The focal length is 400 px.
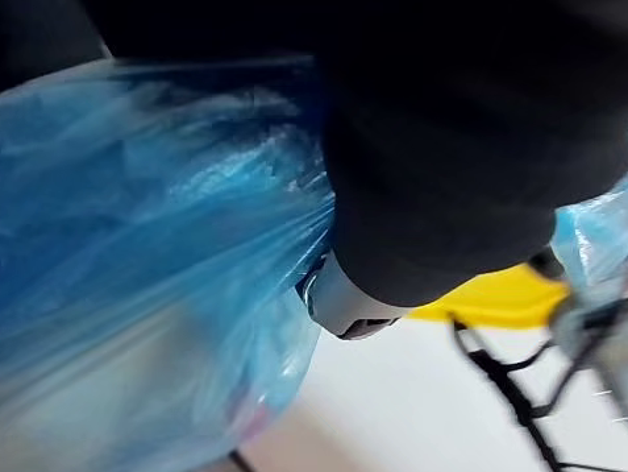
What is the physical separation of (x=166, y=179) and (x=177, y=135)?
10 mm

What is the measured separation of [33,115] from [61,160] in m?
0.01

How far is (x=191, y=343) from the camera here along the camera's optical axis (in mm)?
99

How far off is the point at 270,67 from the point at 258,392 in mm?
82

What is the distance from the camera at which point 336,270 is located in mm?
98

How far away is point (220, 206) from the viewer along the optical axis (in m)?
0.10

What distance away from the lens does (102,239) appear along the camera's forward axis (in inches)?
3.93

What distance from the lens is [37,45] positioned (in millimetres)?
157

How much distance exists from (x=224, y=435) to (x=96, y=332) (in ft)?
0.14

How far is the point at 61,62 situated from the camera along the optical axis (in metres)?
0.16

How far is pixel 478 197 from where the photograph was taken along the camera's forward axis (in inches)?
2.45

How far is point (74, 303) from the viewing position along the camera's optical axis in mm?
99

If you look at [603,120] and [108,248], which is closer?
[603,120]

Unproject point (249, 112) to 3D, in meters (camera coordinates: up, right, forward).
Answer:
(0.027, -0.014, 0.090)

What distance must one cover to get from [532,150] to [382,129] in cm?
2.4

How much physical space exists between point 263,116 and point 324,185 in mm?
20

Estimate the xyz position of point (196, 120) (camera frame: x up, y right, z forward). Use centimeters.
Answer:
(2.5, -2.6, 9.2)

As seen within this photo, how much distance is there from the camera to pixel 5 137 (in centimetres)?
9.5

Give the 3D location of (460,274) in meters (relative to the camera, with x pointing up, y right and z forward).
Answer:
(-0.008, 0.032, 0.084)

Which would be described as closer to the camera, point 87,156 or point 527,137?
point 527,137
